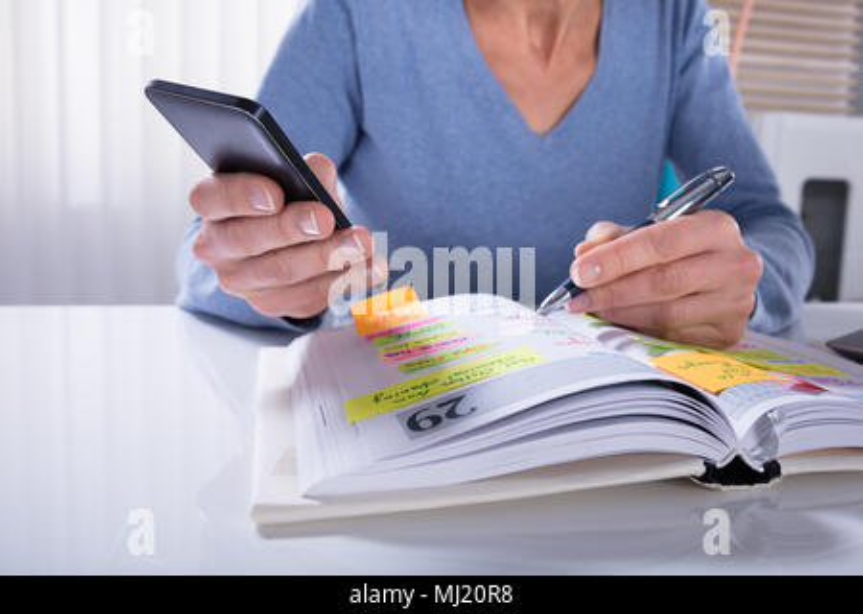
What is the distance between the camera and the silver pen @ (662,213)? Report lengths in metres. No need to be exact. 0.51 metres
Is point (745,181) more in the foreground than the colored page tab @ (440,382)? no
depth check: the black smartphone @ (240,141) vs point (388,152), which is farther point (388,152)
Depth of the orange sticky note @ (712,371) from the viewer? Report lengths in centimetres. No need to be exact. 40 centimetres
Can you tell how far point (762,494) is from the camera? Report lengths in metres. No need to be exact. 0.35 metres
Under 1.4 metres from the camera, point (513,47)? yes
